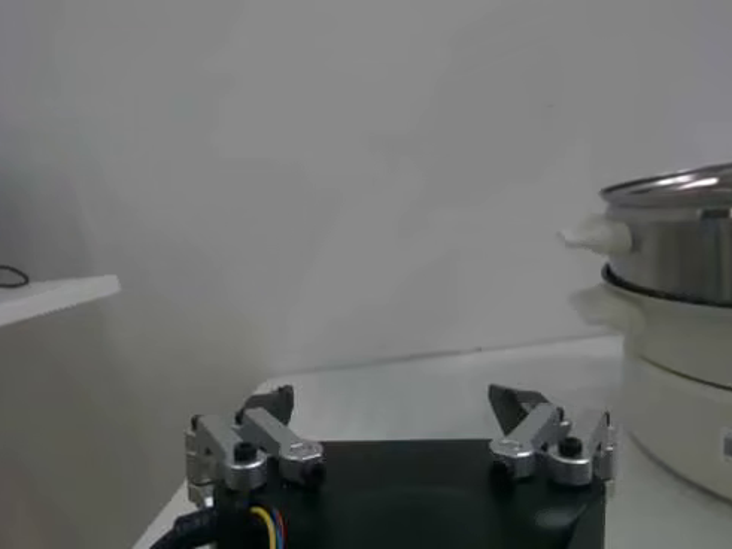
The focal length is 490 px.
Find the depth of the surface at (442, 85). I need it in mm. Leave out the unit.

656

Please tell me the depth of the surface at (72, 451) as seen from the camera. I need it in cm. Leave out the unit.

82.2

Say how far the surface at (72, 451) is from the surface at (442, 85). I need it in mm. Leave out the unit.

832

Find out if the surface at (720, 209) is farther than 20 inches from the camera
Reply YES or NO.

NO

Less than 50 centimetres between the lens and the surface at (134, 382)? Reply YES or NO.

NO

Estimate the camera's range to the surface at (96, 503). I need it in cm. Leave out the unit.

83.5

